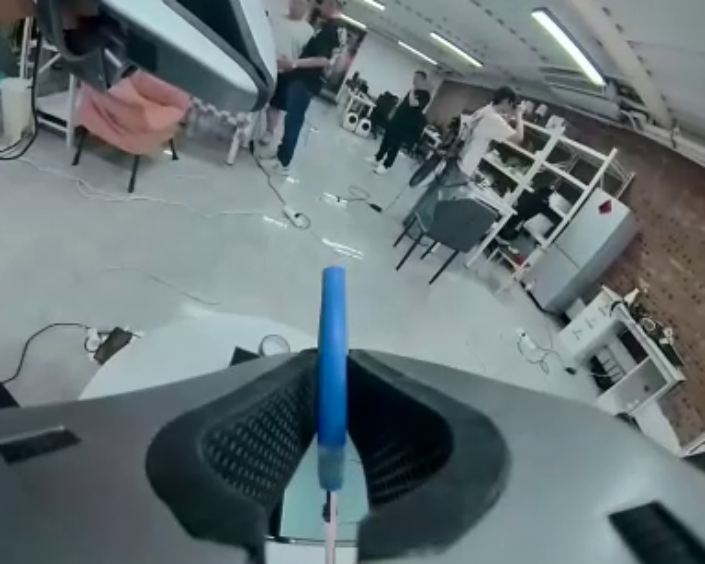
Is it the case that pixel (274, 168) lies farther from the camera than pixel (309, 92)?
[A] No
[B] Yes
B
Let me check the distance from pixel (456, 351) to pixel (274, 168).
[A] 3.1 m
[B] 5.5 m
A
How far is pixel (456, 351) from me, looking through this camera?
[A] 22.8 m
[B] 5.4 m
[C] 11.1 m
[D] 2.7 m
D
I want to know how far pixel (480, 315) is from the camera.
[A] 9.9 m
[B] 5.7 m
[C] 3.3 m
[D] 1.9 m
C
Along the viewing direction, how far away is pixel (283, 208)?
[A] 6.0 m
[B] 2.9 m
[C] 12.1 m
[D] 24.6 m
B
